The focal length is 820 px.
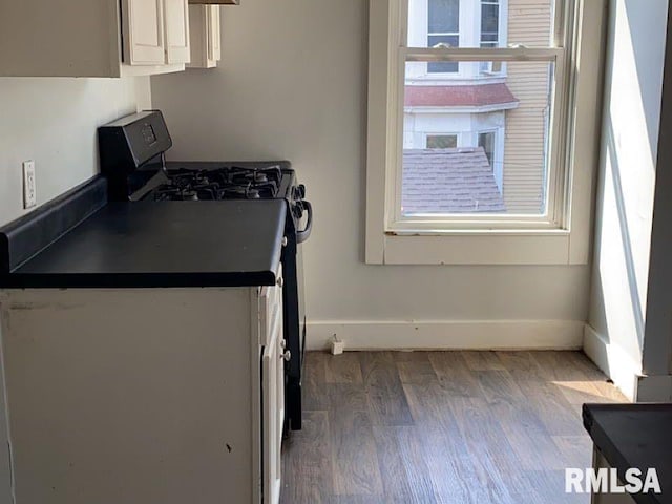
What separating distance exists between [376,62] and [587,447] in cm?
177

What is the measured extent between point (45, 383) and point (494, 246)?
2.39 meters

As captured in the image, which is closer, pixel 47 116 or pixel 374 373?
pixel 47 116

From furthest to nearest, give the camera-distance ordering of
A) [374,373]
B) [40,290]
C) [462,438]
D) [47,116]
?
[374,373] > [462,438] > [47,116] > [40,290]

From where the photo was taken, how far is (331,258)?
373 cm

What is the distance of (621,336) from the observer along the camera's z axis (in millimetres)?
3396

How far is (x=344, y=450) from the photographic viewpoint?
2.81 metres

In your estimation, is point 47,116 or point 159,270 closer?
point 159,270

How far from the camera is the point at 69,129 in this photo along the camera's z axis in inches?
92.6

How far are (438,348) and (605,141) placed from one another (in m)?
1.18

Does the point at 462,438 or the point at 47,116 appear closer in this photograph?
the point at 47,116

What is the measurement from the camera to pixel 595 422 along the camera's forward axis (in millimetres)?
1082

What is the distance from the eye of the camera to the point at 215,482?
5.94ft

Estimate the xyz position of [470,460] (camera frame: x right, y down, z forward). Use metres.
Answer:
(0.45, 0.70, 2.75)

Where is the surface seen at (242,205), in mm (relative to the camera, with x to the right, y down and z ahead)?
(-287, -143, 2510)

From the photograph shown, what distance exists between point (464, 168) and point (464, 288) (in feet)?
1.80

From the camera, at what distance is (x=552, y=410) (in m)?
3.15

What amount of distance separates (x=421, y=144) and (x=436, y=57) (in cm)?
38

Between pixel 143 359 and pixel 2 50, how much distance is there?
71 centimetres

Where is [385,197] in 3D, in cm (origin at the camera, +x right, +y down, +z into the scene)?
(22, -24, 367)

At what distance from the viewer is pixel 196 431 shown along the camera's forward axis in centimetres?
179

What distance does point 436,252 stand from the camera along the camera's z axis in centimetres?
370

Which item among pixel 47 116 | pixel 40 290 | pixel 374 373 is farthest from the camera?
pixel 374 373
